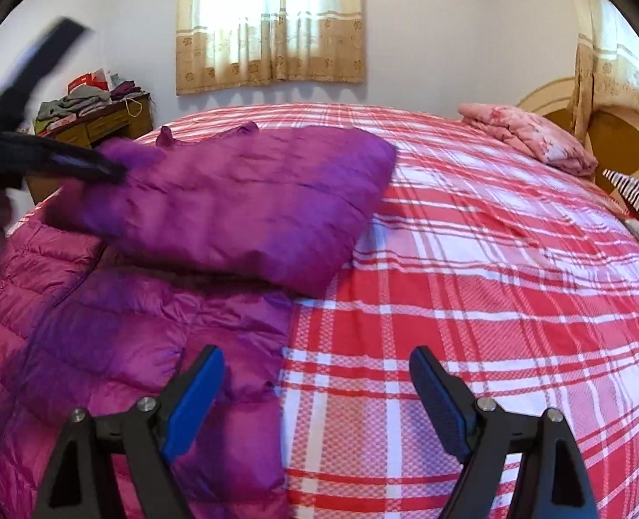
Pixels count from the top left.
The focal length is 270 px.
1. How much further from the camera does the spot at (x=374, y=102) appear to be than the spot at (x=206, y=293)? Give it in centimetres. Tell me briefly.
161.9 cm.
2. How far back from the lens is the spot at (x=320, y=350)? Give it in centimetres. Answer in a sentence.
The camera is 13.5 cm from the spot at (x=320, y=350).
3. Depth estimate for the red plaid bed at (x=476, y=285), please. Give it in centimetres. Tell me briefly.
17.9 cm, roughly.
